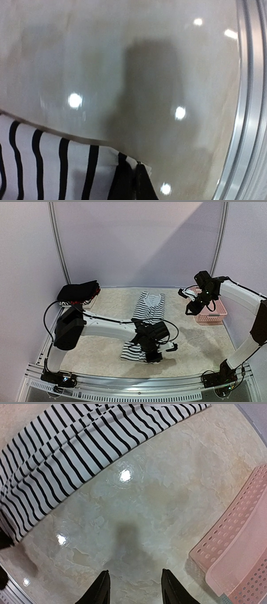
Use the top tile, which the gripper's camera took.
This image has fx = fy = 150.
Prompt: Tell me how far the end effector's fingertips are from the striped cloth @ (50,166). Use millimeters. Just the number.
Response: 59

